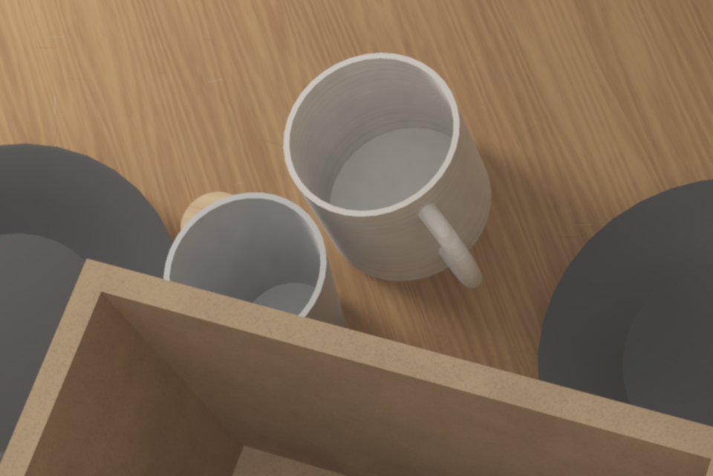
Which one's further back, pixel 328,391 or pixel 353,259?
pixel 353,259
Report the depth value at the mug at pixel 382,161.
about 119.2 centimeters
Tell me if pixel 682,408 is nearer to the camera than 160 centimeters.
yes
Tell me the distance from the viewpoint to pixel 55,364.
about 94.5 centimeters
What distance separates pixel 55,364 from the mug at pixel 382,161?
about 30.1 centimeters
